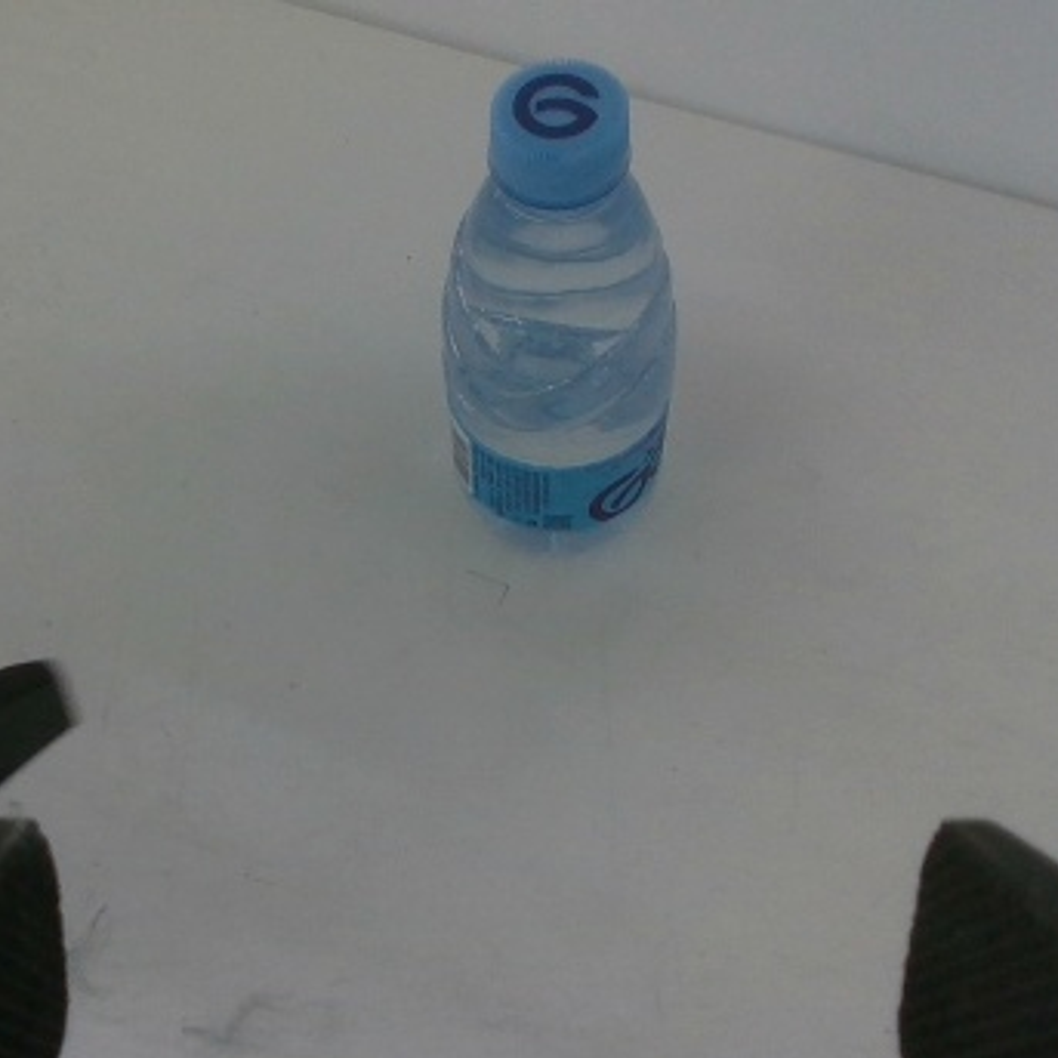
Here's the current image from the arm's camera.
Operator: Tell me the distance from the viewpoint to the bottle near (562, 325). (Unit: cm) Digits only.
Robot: 35.6
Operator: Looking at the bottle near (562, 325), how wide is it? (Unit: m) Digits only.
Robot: 0.060
